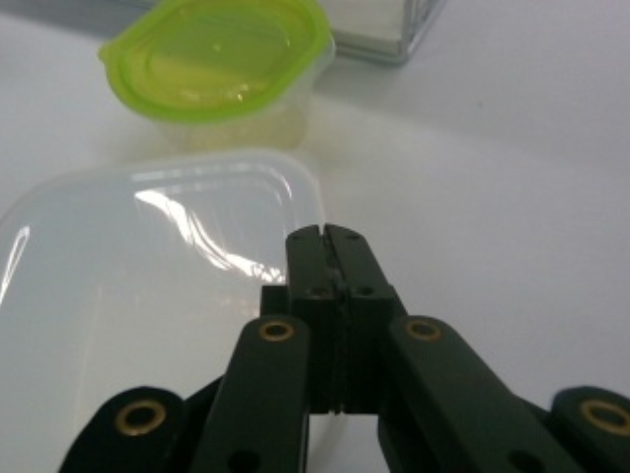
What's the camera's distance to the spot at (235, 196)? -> 8.2 inches
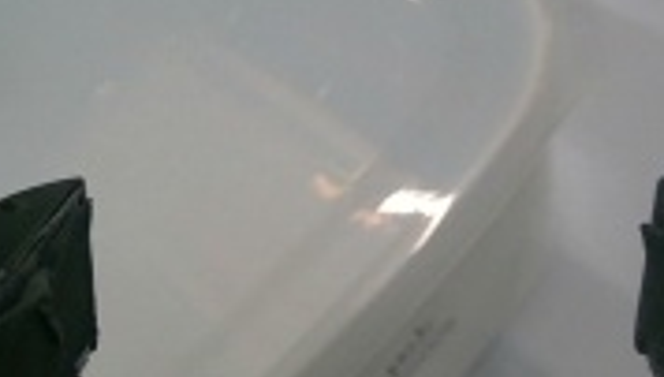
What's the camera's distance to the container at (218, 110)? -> 5.1 inches
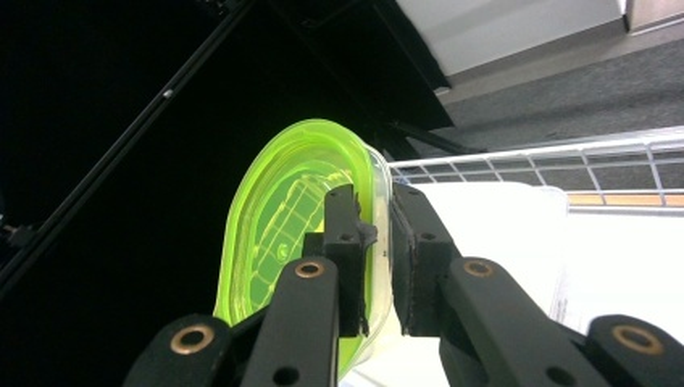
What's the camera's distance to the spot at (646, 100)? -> 45.1 inches
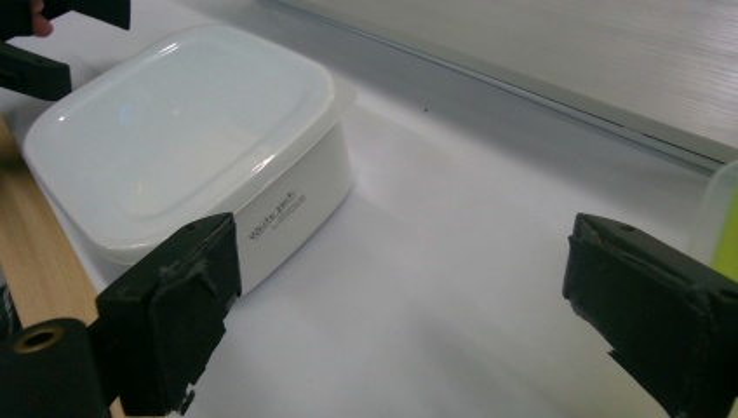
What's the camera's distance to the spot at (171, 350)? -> 2.5 inches
